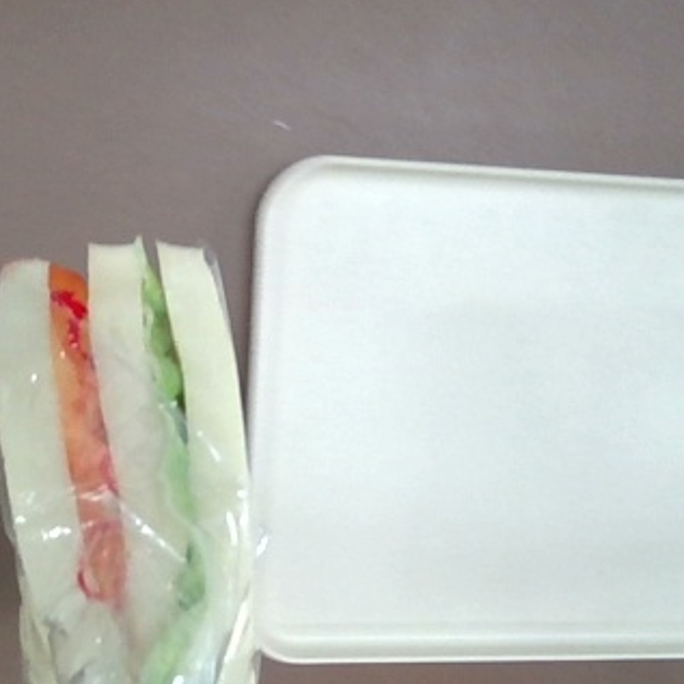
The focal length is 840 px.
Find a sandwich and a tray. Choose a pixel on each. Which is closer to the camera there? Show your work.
Sandwich: at (124, 486), depth ≈ 15.5 cm
Tray: at (579, 413), depth ≈ 45.3 cm
Compare the depths: 15.5 < 45.3
Answer: sandwich
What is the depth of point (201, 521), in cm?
15.6
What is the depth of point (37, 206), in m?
0.40
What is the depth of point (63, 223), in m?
0.40
